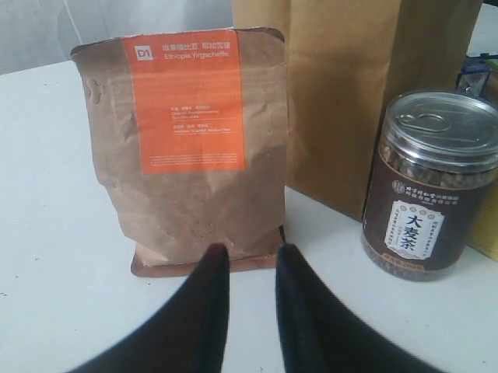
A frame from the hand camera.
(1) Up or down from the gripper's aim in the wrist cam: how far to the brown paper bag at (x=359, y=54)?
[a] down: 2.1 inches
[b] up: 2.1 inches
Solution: b
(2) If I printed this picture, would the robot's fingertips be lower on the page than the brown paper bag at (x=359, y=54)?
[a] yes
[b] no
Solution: a
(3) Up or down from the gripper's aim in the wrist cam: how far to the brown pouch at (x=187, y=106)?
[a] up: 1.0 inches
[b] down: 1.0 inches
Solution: a
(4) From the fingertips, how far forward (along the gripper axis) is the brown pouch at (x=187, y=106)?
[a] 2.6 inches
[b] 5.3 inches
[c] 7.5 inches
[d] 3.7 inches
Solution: b
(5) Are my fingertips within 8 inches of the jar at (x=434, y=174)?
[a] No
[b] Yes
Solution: b
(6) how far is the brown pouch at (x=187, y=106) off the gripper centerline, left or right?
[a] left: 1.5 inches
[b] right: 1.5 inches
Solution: a
